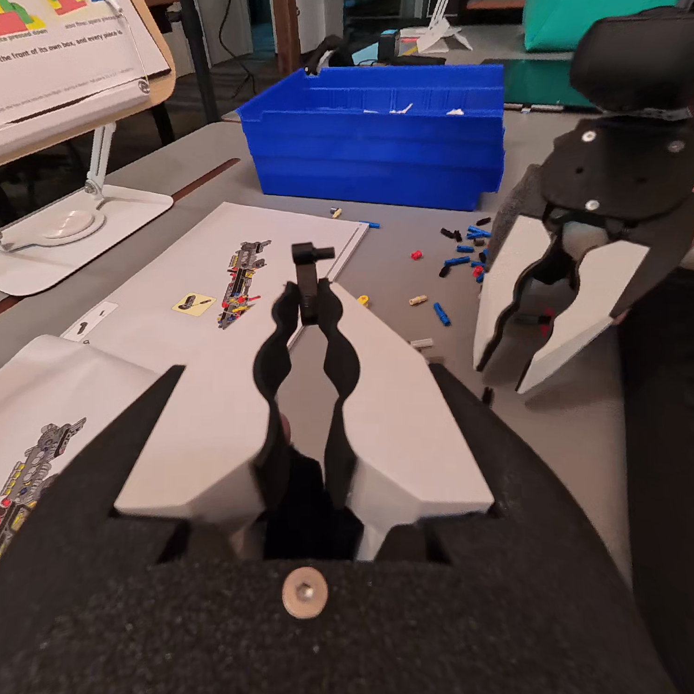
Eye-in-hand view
(1) Now determine: pixel (x=405, y=160) or pixel (x=85, y=484), which is farther from the camera? Tell me briefly.
Solution: Pixel (x=405, y=160) is deeper.
(2) what's the real distance pixel (x=405, y=160) to pixel (x=639, y=459)
Tell me briefly.
Solution: About 33.2 centimetres, straight-line.
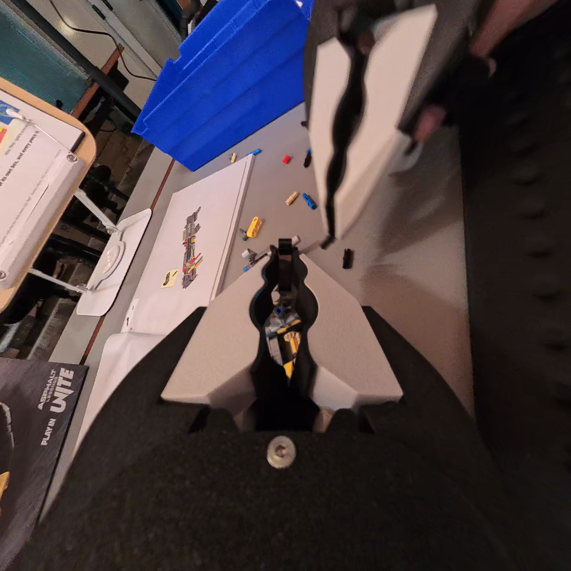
(3) Now determine: pixel (x=423, y=42) or pixel (x=506, y=164), which is farther from the camera? Tell me briefly.
Solution: Pixel (x=506, y=164) is deeper.
(4) what's the real distance pixel (x=506, y=164) to pixel (x=348, y=307)
Tell me briefly.
Solution: About 13.5 centimetres, straight-line.
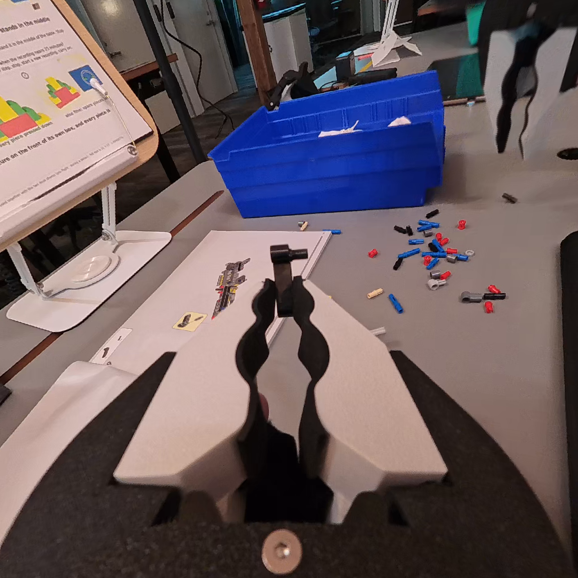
(5) Now determine: pixel (x=333, y=94) or pixel (x=366, y=314), which is farther from the camera? Tell me briefly.
Solution: Pixel (x=333, y=94) is deeper.
(6) what's the real distance pixel (x=386, y=311) to pixel (x=57, y=134)
Tell me briefly.
Solution: About 41.3 centimetres, straight-line.
